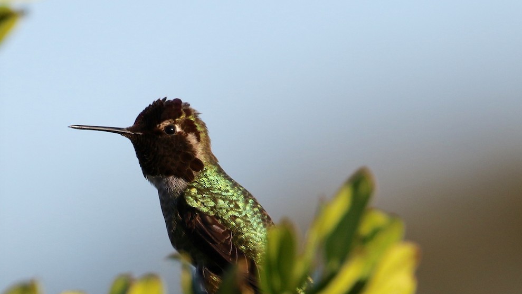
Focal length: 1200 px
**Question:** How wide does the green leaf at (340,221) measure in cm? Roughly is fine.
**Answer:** 1

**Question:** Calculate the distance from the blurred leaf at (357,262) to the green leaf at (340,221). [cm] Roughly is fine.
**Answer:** 1

